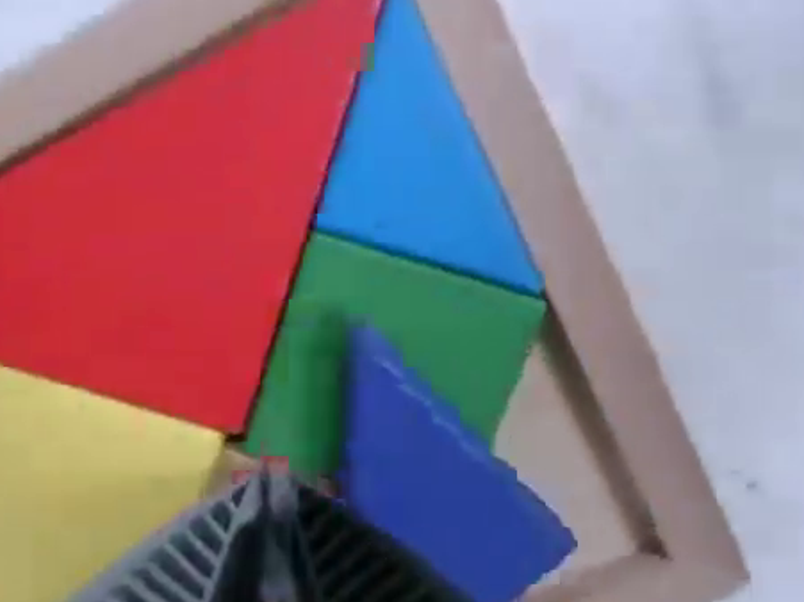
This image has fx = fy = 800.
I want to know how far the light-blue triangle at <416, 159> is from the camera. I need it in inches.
4
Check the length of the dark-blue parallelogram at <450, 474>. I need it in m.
0.04
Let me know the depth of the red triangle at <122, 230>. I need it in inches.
4
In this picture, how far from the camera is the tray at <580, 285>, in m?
0.11
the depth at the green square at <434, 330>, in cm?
11
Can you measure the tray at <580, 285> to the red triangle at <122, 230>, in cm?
6
